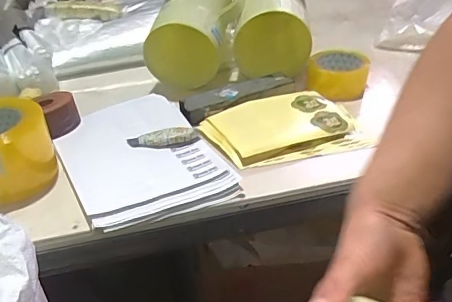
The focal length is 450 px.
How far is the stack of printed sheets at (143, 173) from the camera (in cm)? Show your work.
Opposite edges: (81, 208), (229, 163)
Physical size: about 24.0 cm
Size in the image = sqrt((229 - 81)^2 + (208 - 163)^2) = 155 px
Distance from the camera = focal length * physical size / size in the image = 450 * 24.0 / 155 = 69.7 cm
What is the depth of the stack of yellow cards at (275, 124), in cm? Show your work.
Opposite edges: (198, 126), (373, 143)
Physical size: about 28.1 cm
Size in the image = sqrt((373 - 198)^2 + (143 - 126)^2) = 176 px
Distance from the camera = focal length * physical size / size in the image = 450 * 28.1 / 176 = 71.8 cm
